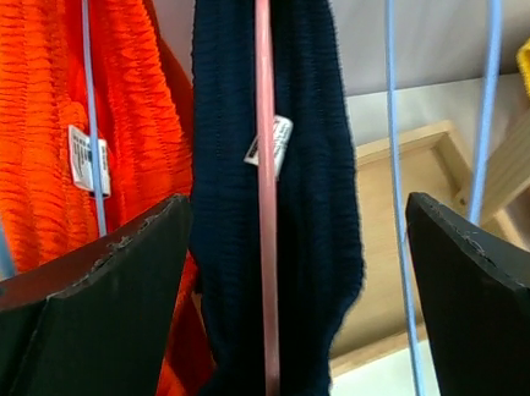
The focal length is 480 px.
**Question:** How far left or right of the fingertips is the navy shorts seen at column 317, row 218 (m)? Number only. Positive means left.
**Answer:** -0.009

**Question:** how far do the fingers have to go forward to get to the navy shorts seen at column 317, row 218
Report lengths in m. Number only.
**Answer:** 0.035

